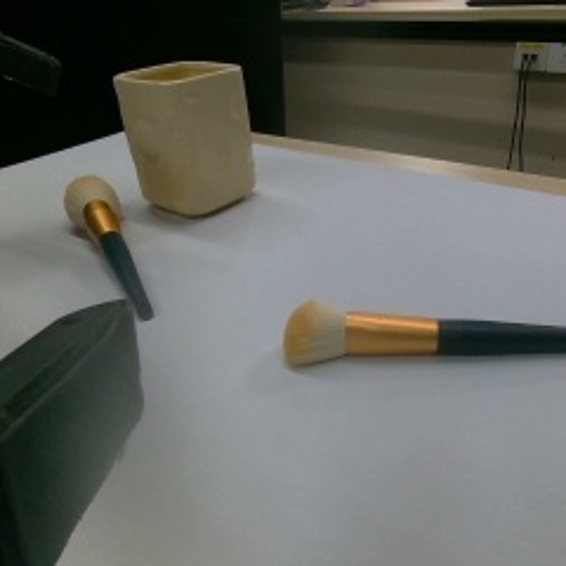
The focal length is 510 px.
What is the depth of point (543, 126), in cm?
141.6
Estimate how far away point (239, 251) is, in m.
0.367
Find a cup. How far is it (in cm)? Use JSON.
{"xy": [185, 104], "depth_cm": 37.2}
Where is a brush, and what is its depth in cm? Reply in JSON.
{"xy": [328, 333], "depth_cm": 24.9}
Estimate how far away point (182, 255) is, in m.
0.364
